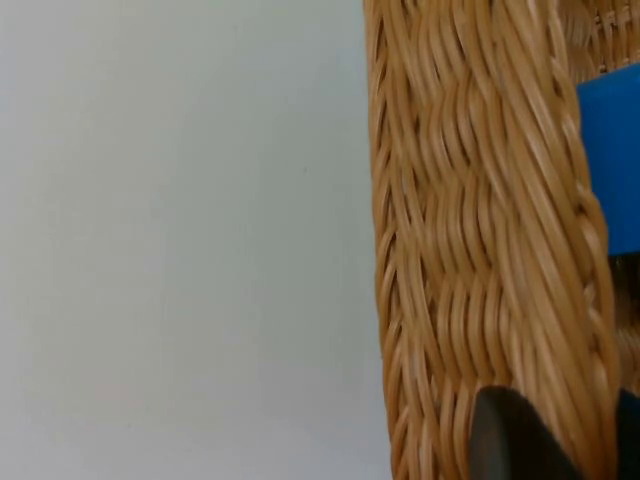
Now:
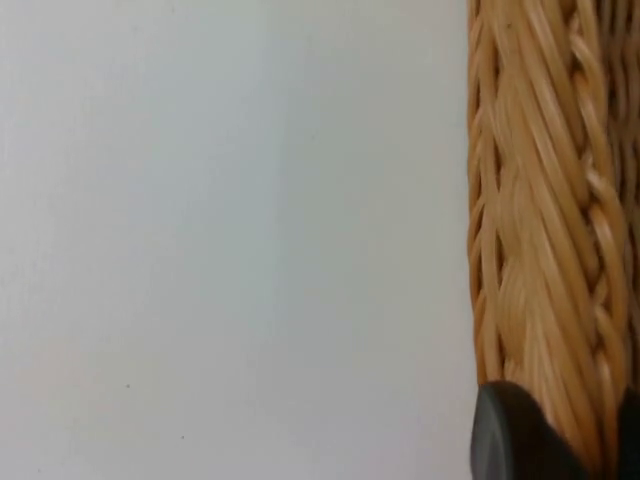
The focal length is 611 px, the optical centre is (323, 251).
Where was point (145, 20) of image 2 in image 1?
out of view
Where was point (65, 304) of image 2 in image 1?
out of view
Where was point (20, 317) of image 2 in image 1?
out of view
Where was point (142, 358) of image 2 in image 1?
out of view
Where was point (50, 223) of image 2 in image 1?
out of view
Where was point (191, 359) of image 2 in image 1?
out of view
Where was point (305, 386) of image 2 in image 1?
out of view
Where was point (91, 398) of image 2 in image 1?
out of view
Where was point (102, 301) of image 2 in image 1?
out of view
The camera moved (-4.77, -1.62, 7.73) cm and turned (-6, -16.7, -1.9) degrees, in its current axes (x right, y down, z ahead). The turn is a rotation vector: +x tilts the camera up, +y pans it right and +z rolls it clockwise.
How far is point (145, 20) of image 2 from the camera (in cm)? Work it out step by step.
In image 1: out of view, so can't triangulate
Estimated depth ≈ 16.8 cm
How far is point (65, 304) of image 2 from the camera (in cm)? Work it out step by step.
In image 1: out of view, so can't triangulate
Estimated depth ≈ 15.5 cm
